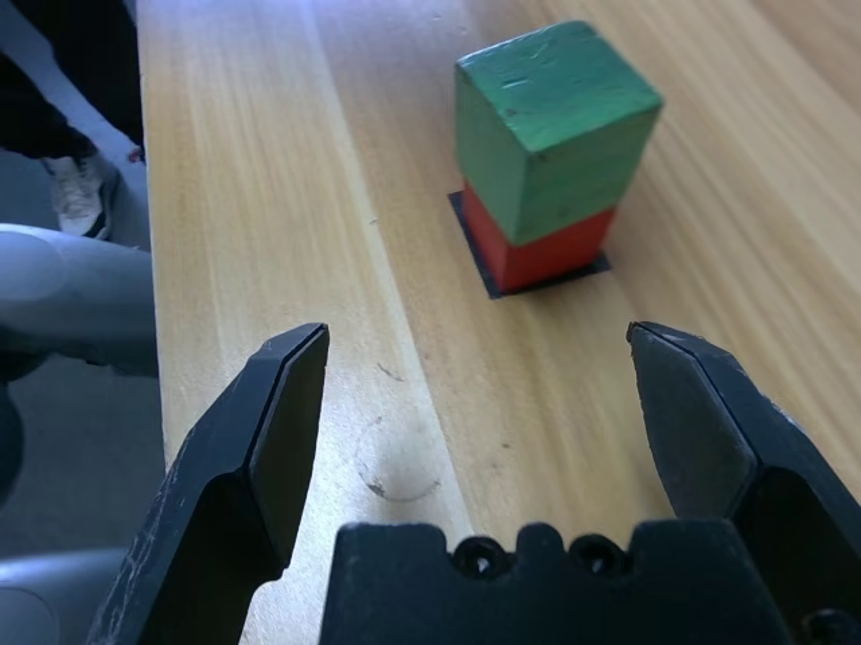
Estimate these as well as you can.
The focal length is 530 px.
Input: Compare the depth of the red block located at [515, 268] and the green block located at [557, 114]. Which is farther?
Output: red block
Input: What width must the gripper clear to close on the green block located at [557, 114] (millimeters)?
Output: 61
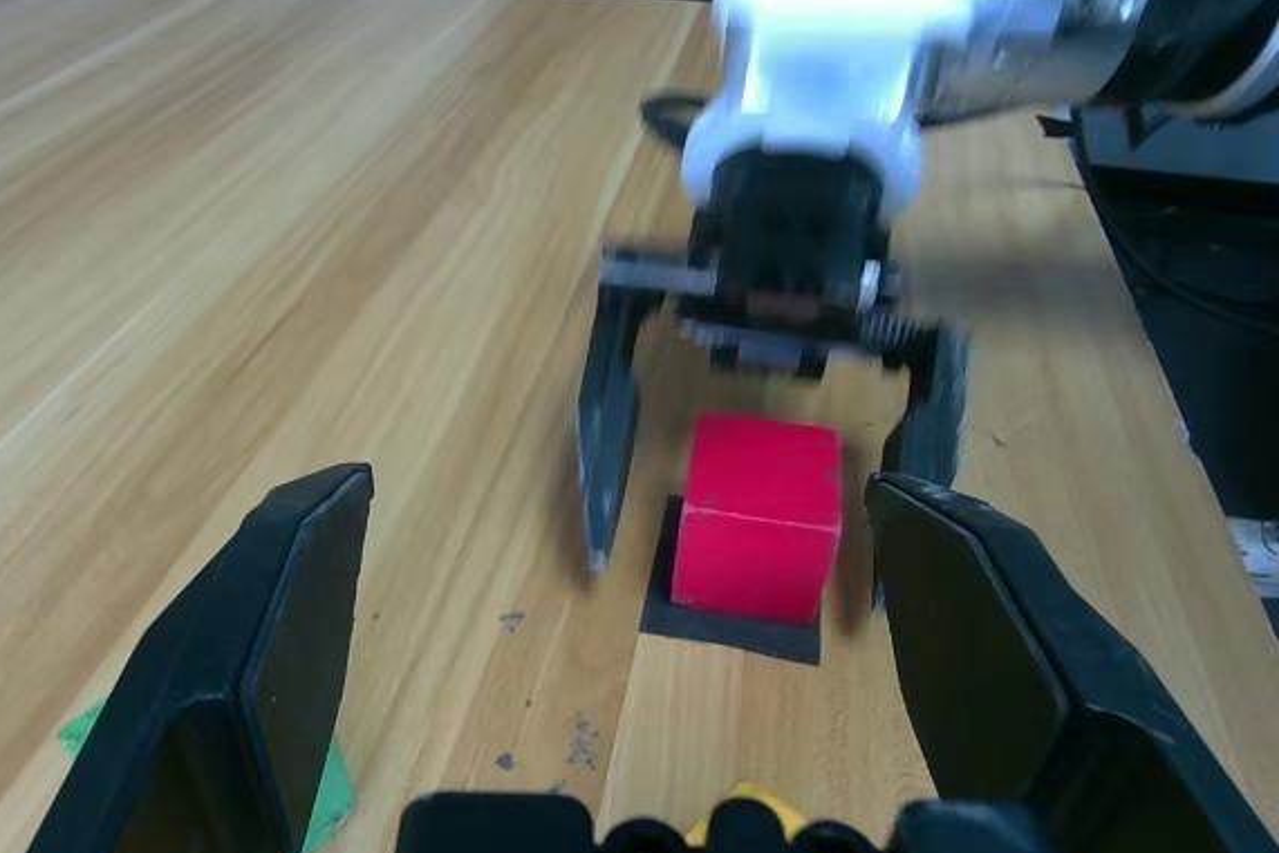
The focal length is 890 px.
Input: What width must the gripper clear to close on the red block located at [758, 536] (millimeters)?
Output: 38
